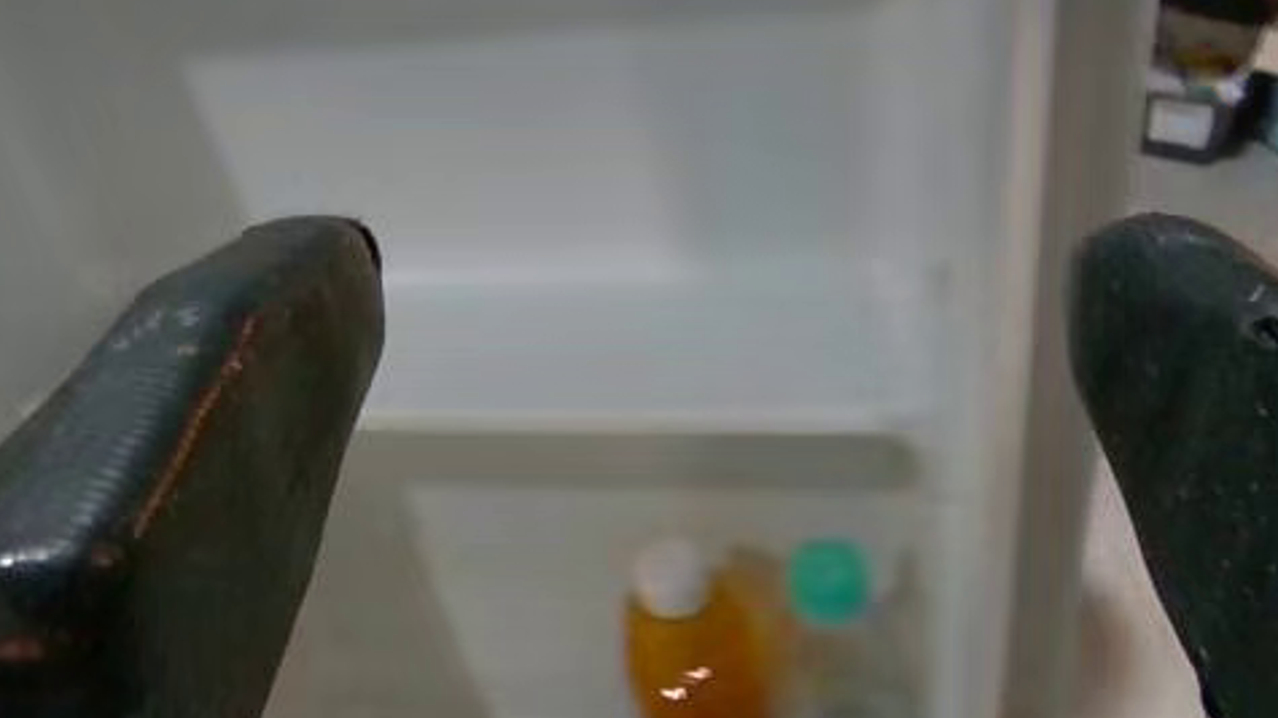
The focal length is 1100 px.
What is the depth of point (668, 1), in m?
0.327
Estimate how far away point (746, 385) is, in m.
0.357
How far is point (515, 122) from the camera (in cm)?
36.5
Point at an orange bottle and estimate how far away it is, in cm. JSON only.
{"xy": [695, 679], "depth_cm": 48.4}
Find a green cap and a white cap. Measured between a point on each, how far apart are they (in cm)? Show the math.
Green cap: pixel (827, 566), depth: about 44.1 cm
White cap: pixel (671, 571), depth: about 47.5 cm
Offset in the image plane: about 6.4 cm
Depth offset = 47.5 - 44.1 = 3.4 cm
Distance = sqrt(offset in the image plane^2 + depth offset^2) = sqrt(6.4^2 + 3.4^2) = 7.2 cm
